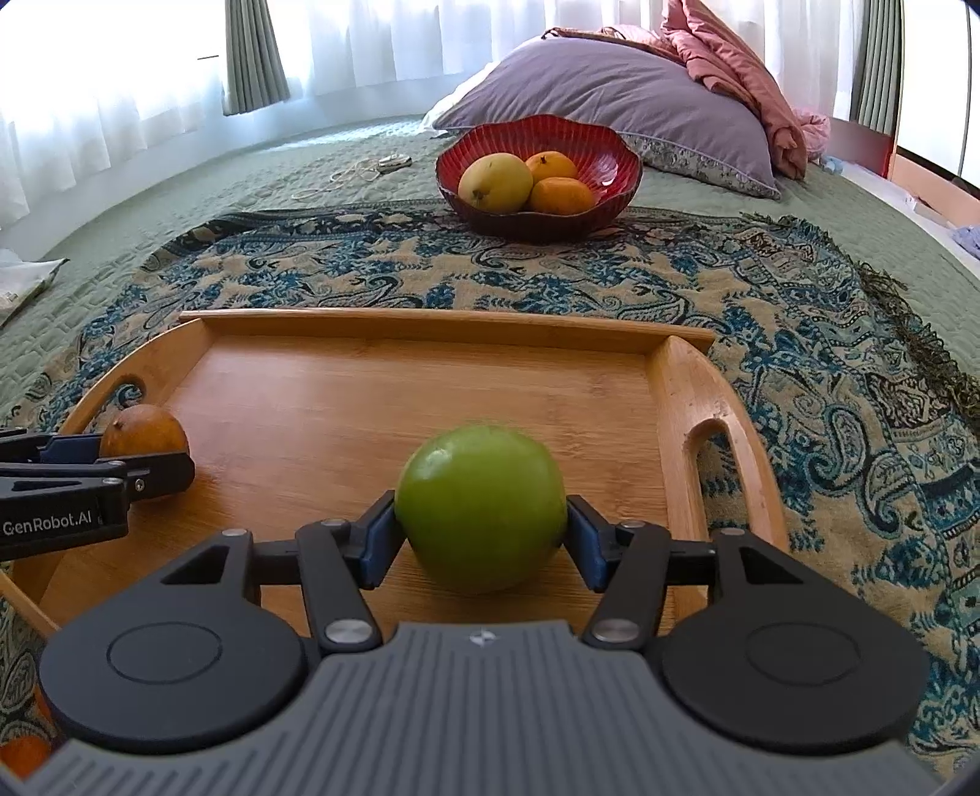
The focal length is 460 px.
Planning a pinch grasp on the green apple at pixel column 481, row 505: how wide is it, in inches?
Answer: Close to 1.8 inches.
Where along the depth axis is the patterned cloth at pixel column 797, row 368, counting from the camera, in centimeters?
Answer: Its depth is about 23.7 centimeters.
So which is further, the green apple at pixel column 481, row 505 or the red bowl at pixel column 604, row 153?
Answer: The farther one is the red bowl.
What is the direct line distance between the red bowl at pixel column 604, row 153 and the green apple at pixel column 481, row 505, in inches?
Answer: About 18.1 inches.
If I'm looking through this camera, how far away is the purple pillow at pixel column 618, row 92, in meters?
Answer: The purple pillow at pixel column 618, row 92 sits about 0.659 meters away.
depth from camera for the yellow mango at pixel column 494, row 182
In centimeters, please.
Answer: Roughly 39.7 centimeters from the viewpoint.
